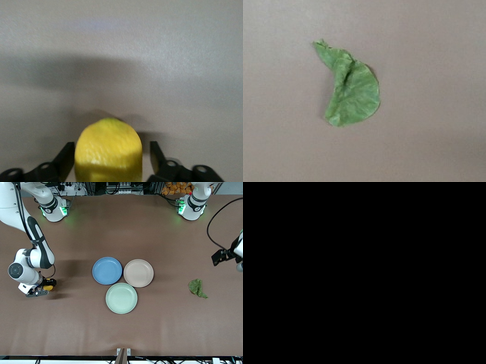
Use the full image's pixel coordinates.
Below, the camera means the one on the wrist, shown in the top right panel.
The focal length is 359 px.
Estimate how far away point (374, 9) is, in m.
0.56
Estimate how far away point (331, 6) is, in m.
0.57
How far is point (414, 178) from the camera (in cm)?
58.3
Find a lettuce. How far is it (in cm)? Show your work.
Location: (350, 91)
Opposite edges: (343, 49), (355, 123)
Size in the image = √((355 - 343)² + (123 - 49)²) = 75 px
Actual size ≈ 12.0 cm
Distance = focal length × actual size / size in the image = 359 × 12.0 / 75 = 57.4 cm
